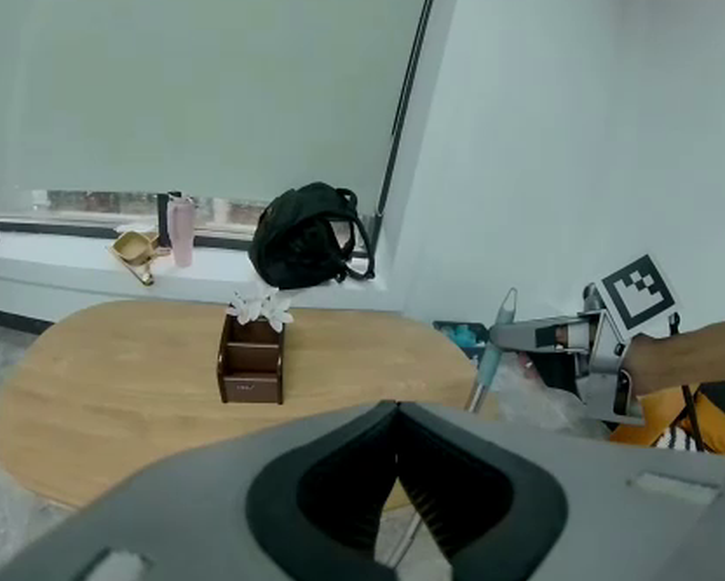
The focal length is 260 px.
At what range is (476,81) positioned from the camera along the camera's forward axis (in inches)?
28.10

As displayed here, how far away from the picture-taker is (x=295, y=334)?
0.596m

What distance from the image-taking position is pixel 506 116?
0.789 m

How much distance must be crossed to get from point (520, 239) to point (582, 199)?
46.7cm

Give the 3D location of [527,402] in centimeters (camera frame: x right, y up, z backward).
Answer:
(80.8, -57.3, -112.1)

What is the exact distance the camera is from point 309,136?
917mm

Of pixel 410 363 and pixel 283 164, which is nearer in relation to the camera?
pixel 410 363

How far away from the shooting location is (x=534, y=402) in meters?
1.123

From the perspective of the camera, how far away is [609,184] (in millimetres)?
977

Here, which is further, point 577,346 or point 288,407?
point 288,407

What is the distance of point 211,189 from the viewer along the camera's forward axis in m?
0.925

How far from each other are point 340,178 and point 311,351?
74.7cm

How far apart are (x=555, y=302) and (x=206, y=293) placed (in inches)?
67.86

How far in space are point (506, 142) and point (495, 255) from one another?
48.3 cm

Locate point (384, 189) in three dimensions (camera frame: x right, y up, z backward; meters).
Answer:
(0.089, 0.436, -1.082)

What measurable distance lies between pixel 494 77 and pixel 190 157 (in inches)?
45.89

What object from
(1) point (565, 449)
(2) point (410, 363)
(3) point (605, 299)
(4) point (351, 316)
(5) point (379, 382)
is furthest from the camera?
(4) point (351, 316)

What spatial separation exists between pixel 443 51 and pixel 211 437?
1.164m

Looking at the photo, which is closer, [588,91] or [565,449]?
[565,449]

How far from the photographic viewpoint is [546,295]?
128.2cm

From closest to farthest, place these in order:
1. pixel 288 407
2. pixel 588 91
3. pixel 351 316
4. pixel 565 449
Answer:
pixel 565 449 → pixel 288 407 → pixel 351 316 → pixel 588 91

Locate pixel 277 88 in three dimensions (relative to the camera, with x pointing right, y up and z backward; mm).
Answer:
(-327, 735, -804)

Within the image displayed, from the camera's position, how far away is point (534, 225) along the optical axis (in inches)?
41.04
